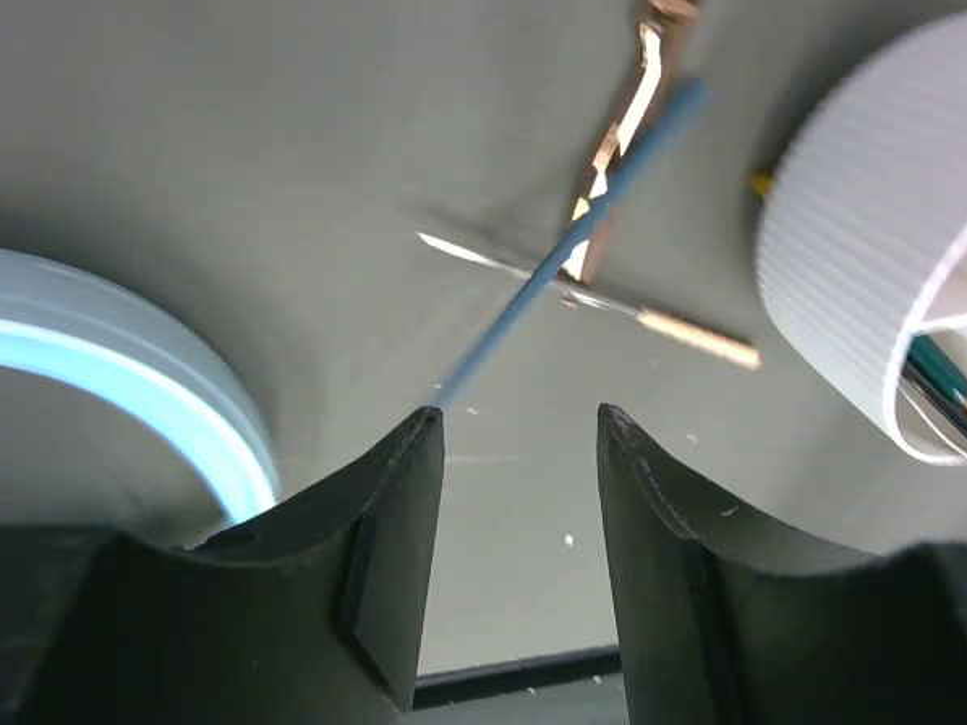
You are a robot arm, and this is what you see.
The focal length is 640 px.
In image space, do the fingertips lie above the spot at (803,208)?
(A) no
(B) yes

A

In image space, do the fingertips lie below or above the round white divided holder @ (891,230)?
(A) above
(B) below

B

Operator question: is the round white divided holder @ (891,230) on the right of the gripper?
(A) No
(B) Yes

B

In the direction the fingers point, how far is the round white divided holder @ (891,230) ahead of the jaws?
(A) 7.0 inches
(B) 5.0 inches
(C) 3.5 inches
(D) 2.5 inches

D

